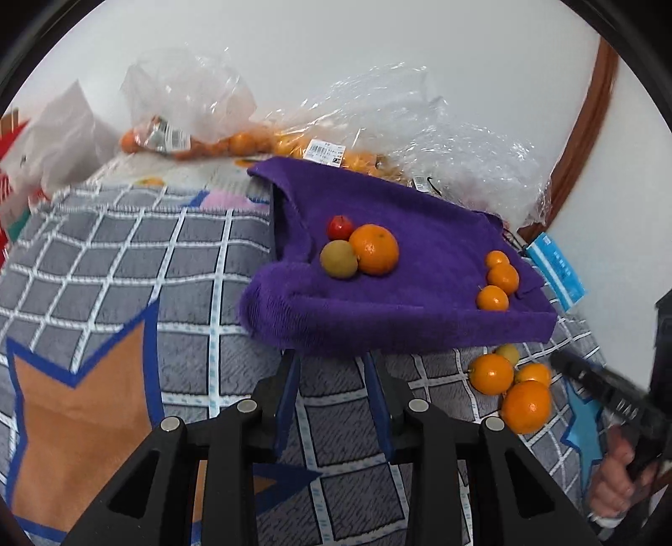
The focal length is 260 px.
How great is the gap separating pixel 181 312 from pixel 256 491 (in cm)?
10.1

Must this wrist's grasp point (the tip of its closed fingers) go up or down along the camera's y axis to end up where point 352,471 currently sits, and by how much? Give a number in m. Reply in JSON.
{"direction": "down", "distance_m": 0.050}

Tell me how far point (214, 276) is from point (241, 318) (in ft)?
0.136

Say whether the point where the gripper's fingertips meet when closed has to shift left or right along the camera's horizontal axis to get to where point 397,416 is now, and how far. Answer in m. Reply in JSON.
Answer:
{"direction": "right", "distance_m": 0.021}

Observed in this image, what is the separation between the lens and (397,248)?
7.84 inches

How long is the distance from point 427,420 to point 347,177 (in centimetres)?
27.0

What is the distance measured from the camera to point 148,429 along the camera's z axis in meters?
0.082

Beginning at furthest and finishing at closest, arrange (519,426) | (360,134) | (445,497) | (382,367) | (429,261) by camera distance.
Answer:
1. (360,134)
2. (429,261)
3. (519,426)
4. (382,367)
5. (445,497)

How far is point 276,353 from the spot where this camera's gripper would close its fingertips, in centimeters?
3.0

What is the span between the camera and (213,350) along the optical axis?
0.121 m

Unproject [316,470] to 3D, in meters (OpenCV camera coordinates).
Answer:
(-0.007, 0.081, 0.097)

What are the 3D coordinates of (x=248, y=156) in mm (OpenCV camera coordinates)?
(-121, -197, 323)

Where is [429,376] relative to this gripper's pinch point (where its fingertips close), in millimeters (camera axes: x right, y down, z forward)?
(64, 21, 25)

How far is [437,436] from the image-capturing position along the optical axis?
0.061m

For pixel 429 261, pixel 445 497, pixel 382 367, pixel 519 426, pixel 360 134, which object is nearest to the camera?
pixel 445 497

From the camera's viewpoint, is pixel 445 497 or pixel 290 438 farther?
pixel 290 438

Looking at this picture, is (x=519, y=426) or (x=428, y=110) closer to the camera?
(x=519, y=426)

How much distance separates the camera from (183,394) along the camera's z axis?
0.100 metres

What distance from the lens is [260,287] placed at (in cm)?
12.7

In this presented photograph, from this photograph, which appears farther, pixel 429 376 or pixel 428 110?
pixel 428 110

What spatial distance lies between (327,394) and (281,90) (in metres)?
0.443

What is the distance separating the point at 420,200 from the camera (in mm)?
316

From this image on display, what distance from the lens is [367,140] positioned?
1.146 ft

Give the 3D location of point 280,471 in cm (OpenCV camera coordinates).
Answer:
(-2.3, 7.9, 9.1)

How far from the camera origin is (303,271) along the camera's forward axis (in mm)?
134

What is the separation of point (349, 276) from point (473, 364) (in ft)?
0.373

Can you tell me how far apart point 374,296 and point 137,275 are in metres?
0.171
